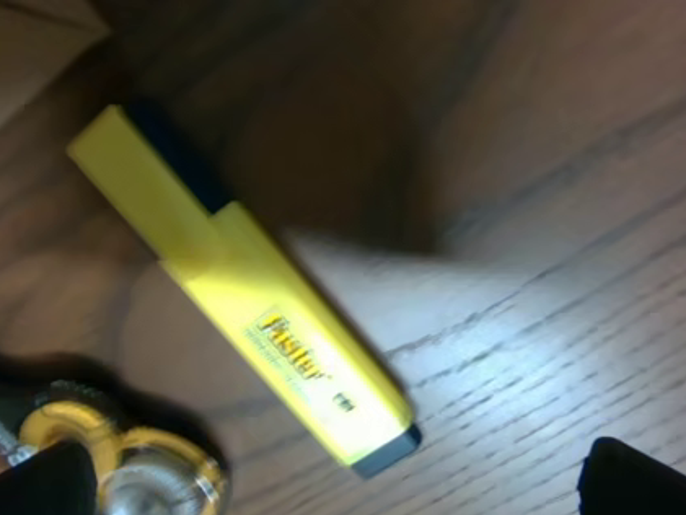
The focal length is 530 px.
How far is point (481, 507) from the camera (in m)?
0.164
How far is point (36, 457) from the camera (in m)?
0.083
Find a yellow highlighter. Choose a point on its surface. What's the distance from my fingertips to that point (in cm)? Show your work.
Where the fingertips would meet: pixel (331, 485), depth ~ 9.5 cm
Yellow highlighter: pixel (224, 259), depth ~ 13.3 cm
Ahead = object depth - fingertip depth = 13.3 - 9.5 = 3.8 cm
Right of the fingertips ~ -2.7 cm
Down from the fingertips ~ -4.3 cm
Straight-line distance = sqrt(ahead**2 + right**2 + down**2) = sqrt(3.8**2 + (-2.7)**2 + (-4.3)**2) = 6.3 cm
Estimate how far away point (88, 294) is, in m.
0.150
